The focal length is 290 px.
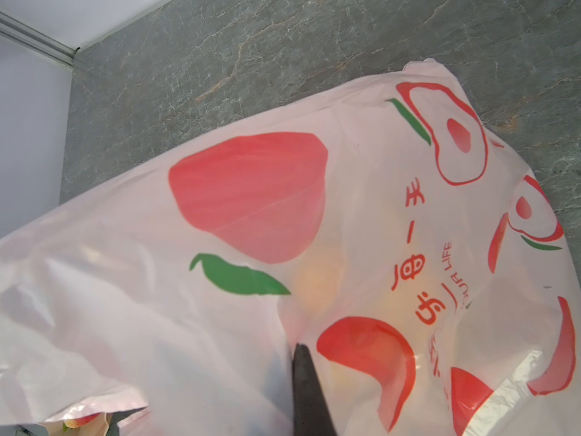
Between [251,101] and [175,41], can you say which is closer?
[251,101]

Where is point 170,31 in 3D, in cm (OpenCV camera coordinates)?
(-21.1, -30.8, 48.4)

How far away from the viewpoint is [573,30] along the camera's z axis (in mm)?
235

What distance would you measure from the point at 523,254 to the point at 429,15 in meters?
0.24

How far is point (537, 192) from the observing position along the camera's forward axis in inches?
8.60

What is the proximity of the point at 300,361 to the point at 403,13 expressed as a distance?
352mm

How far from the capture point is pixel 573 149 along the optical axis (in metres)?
0.23

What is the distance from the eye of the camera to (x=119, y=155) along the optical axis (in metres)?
0.53

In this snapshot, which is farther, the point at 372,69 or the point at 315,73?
the point at 315,73

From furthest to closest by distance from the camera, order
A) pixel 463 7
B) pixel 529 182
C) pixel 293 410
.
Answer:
pixel 463 7 > pixel 529 182 > pixel 293 410

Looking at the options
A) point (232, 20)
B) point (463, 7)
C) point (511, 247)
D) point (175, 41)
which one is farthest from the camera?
point (175, 41)

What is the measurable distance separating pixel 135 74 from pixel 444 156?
57.2 centimetres

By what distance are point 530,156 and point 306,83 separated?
0.24m

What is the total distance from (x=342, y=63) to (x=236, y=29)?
190 millimetres

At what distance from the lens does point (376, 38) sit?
1.026ft

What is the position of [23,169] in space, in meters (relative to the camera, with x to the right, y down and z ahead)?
(-0.589, -0.102, 0.622)

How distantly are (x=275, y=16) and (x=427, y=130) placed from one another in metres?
0.33

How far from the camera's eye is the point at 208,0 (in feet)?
1.46

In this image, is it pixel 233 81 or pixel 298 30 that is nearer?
pixel 298 30

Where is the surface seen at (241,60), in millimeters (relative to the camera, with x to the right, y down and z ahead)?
(-71, -215, 404)

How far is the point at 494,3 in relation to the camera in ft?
0.86

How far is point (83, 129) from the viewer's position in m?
0.60

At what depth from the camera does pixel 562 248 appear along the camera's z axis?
212 mm
